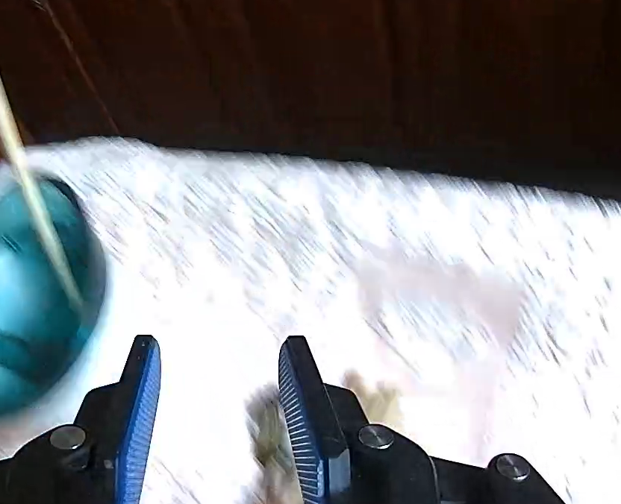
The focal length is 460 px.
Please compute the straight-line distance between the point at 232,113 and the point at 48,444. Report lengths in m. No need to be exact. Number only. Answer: 1.01
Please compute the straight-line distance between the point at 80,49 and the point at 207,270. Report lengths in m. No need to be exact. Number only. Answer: 0.92
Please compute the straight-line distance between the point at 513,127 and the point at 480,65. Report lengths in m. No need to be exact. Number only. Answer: 0.16
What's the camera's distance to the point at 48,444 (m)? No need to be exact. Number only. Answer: 0.07
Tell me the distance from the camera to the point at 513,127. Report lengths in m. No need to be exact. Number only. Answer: 0.83
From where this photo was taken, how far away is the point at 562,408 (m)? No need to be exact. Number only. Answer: 0.22
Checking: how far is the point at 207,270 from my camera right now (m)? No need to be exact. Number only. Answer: 0.30
